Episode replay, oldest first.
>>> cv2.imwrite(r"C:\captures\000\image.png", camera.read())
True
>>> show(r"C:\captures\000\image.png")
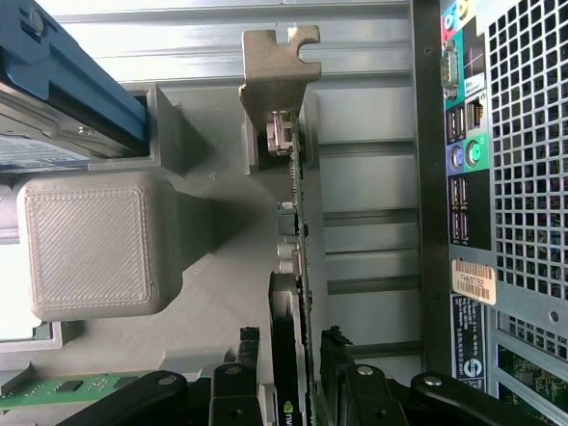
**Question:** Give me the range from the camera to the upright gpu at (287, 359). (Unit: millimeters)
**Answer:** 139

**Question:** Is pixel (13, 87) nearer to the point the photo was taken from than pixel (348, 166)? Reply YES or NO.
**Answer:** YES

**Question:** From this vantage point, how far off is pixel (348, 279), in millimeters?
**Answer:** 222

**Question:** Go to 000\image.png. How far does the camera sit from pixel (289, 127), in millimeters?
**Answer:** 135

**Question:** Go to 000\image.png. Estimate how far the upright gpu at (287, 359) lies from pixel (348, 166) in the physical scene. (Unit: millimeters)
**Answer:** 122

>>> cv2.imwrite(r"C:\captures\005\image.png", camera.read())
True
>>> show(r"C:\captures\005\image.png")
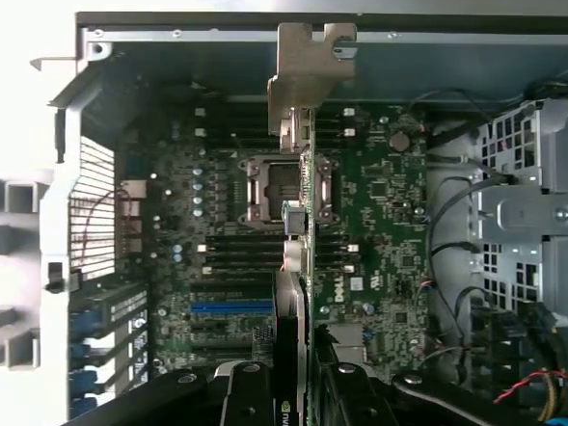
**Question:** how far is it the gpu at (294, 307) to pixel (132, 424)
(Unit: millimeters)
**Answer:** 69

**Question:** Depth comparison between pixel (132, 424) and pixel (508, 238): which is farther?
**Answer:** pixel (508, 238)

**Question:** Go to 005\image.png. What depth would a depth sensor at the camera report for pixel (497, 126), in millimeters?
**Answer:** 383

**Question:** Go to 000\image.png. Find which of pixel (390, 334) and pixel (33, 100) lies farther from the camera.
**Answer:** pixel (390, 334)

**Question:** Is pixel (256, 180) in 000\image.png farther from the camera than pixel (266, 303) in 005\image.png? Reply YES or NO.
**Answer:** NO

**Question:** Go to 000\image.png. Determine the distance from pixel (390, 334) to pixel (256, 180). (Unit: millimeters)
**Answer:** 119

